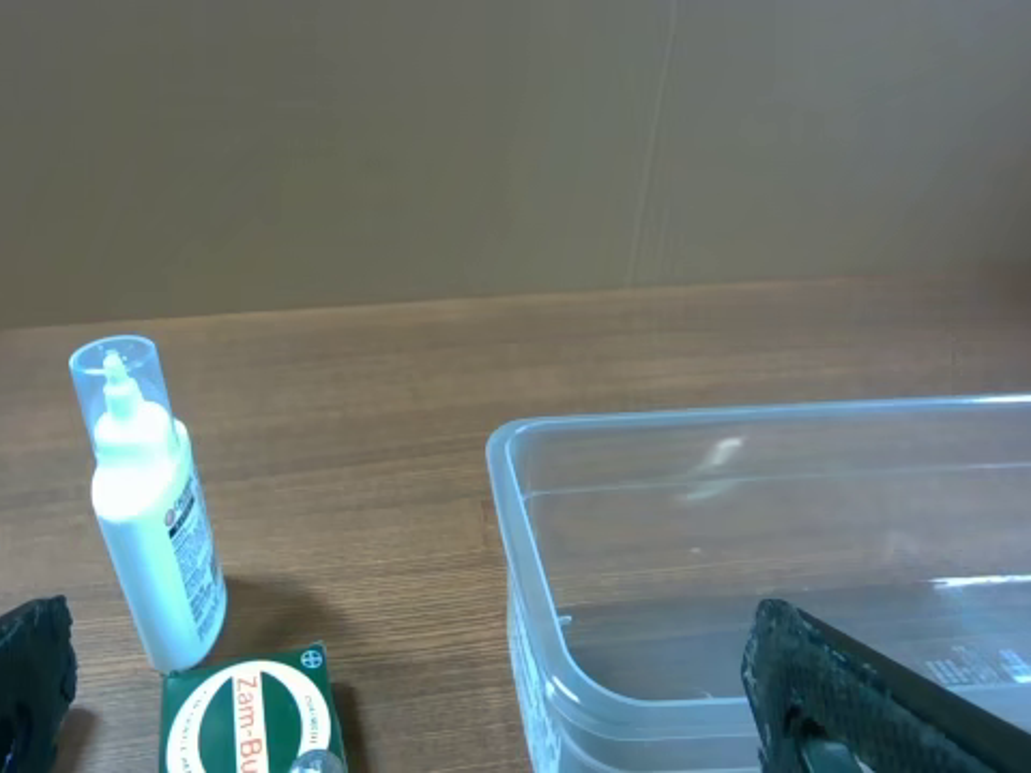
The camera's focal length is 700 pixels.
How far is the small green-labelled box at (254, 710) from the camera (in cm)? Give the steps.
Physical size ~ 6.0 cm
Endpoints: (162, 718), (333, 705)
Size in the image = sqrt((333 - 162)**2 + (718 - 705)**2) = 171 px
Depth = focal length * physical size / size in the image = 700 * 6.0 / 171 = 24.6 cm
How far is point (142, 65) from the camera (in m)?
0.503
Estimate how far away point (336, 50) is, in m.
0.511
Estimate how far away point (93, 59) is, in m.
0.497
